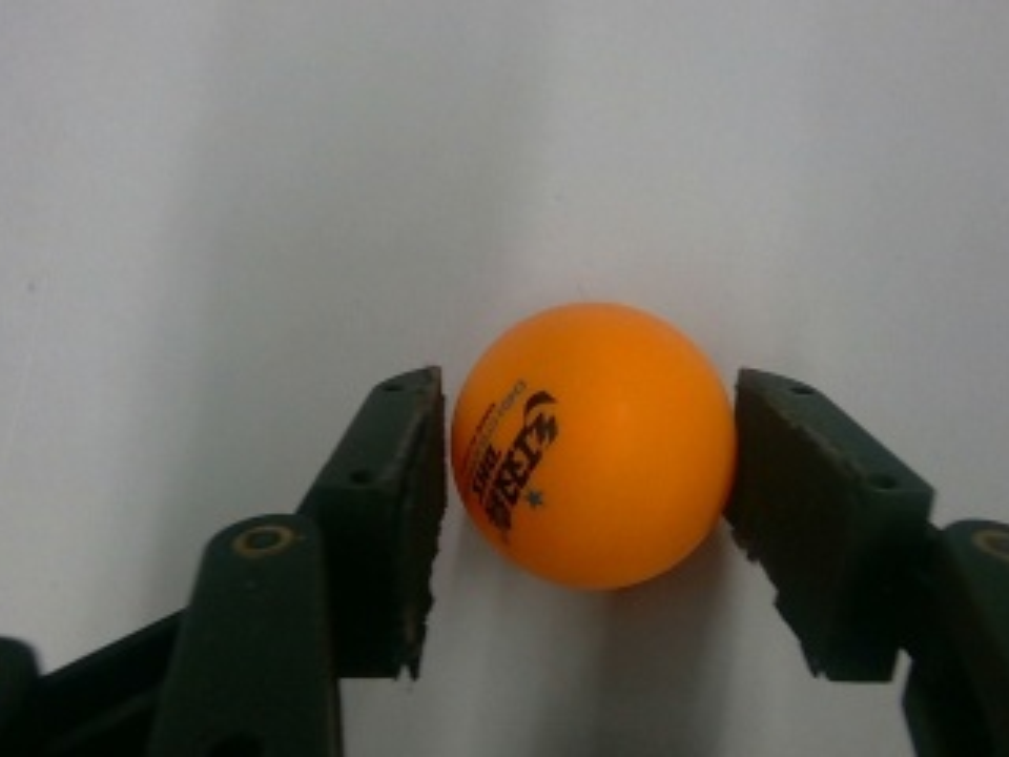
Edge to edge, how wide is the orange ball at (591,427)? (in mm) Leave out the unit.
34
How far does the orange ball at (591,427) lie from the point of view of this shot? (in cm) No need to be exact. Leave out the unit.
7
